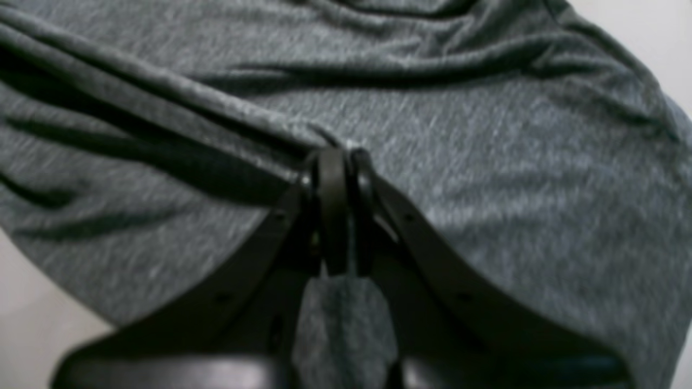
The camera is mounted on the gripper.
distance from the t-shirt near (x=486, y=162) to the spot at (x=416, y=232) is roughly 0.128 metres
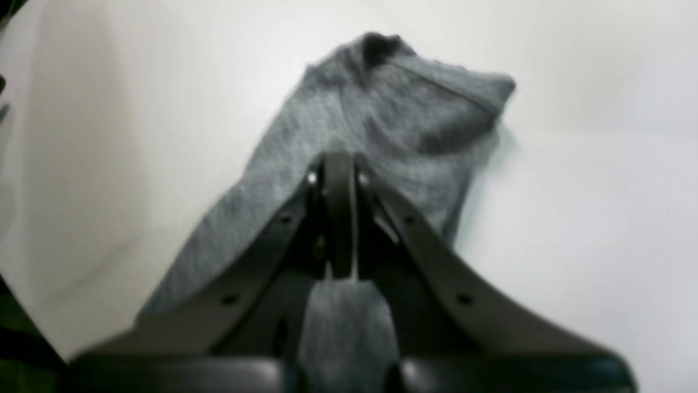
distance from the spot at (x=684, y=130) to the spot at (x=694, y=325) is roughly 0.151 metres
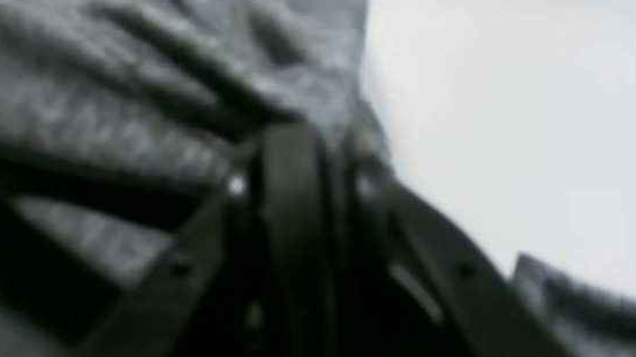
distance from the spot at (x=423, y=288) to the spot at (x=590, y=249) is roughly 0.139 metres
